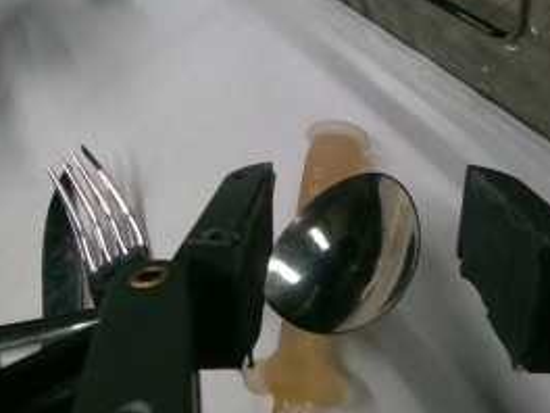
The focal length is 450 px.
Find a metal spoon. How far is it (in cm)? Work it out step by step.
Position in the image: (342, 263)
Edges: (286, 319), (408, 196)
Size in pixels = sqrt((408 - 286)^2 + (319 - 196)^2) = 173 px
Actual size ≈ 3.9 cm
Depth = focal length * actual size / size in pixels = 450 * 3.9 / 173 = 10.1 cm
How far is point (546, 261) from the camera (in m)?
0.067
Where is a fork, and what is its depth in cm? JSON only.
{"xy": [115, 247], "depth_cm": 16.0}
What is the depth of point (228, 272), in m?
0.069
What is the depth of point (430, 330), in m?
0.118
